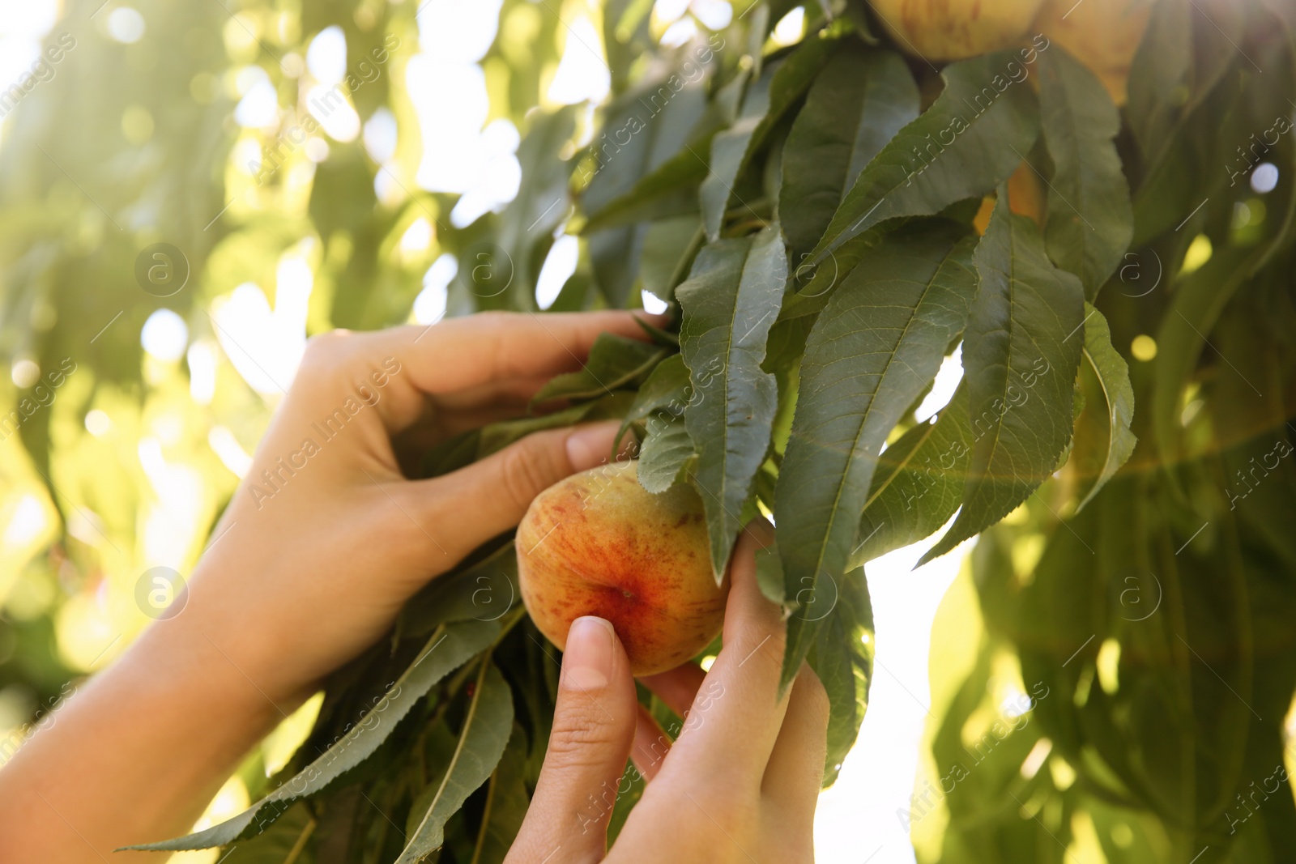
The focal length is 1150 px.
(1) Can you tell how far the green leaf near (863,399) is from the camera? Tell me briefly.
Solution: Somewhere near 27.5 centimeters.
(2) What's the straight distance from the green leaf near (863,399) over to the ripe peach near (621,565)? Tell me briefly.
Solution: About 9.7 centimeters apart.
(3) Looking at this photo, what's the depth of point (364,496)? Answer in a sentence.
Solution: I'd estimate 46.2 centimeters.
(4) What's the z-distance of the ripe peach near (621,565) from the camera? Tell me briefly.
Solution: About 33.6 centimeters from the camera.
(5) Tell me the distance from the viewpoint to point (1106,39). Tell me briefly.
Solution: 39.3 centimeters from the camera.
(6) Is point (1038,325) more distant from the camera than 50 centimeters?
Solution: No.
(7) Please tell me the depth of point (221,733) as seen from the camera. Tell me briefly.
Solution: Around 46.5 centimeters.
